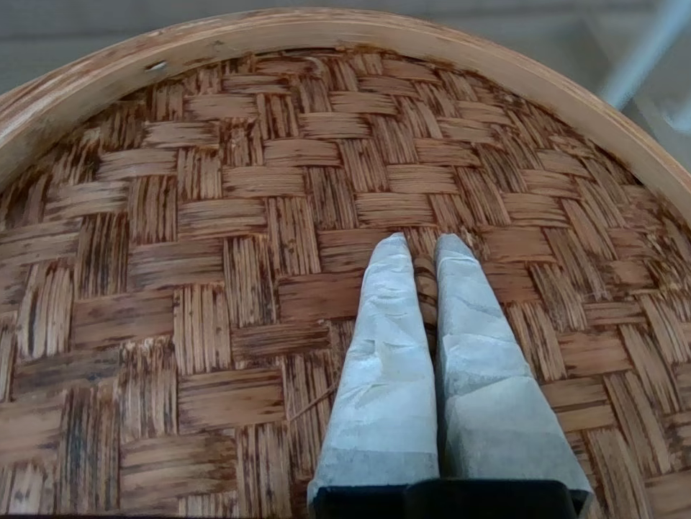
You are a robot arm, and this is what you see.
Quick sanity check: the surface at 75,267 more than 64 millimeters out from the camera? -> yes
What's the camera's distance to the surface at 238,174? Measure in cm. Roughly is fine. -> It's roughly 15 centimeters from the lens.
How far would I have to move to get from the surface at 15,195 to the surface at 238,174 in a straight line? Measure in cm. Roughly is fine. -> 6 centimeters
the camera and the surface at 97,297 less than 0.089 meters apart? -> no
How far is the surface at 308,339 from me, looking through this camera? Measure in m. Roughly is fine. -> The depth is 0.13 meters.
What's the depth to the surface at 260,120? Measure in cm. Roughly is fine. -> It's 17 centimeters away.
